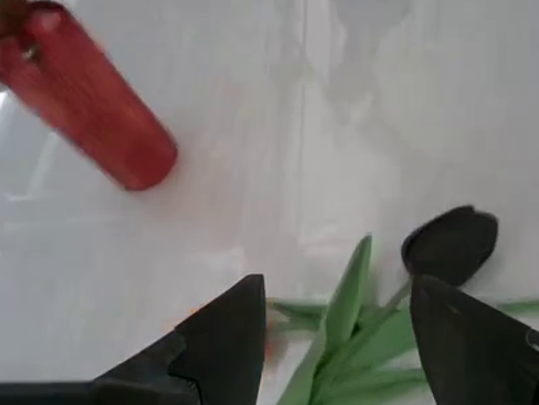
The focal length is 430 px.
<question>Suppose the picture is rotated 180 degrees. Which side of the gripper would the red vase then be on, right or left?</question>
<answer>Right.</answer>
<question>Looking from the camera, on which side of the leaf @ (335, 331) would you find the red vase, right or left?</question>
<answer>Left.</answer>
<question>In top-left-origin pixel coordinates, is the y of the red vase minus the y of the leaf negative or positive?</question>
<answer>Negative.</answer>
